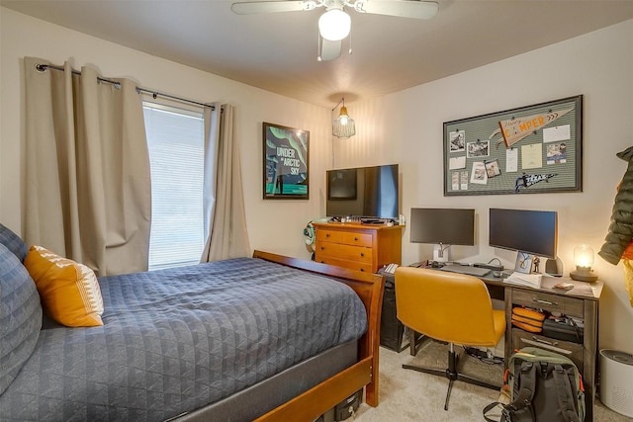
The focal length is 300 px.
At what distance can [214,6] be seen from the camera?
1864mm

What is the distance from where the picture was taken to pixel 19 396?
34.0 inches

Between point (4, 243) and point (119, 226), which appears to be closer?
point (4, 243)

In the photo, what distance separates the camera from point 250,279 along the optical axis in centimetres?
207

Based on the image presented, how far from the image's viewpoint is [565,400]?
1.53 metres

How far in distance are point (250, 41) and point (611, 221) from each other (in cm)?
274

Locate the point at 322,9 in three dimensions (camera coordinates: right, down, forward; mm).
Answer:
(40, -1263, 1883)

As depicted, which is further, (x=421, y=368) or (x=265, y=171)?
(x=265, y=171)

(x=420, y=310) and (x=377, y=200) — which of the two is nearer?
(x=420, y=310)

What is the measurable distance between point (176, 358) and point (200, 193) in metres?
1.92

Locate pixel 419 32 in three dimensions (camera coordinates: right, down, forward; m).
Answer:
(0.73, -1.26, 2.12)

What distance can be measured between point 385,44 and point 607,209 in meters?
1.96

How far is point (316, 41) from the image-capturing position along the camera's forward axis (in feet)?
7.34

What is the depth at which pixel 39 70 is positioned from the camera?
1988mm

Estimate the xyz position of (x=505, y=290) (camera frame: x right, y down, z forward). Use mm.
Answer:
(1273, 532, 2021)

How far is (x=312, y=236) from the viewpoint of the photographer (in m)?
3.59

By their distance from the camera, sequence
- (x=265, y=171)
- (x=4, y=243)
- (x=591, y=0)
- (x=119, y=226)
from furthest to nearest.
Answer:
(x=265, y=171)
(x=119, y=226)
(x=591, y=0)
(x=4, y=243)

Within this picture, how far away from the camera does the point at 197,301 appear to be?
158cm

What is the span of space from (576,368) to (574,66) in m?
2.06

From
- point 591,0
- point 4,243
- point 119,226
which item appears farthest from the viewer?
point 119,226

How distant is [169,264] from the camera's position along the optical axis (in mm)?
2670

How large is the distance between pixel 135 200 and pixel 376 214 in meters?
2.26

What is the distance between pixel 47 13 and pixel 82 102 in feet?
1.82
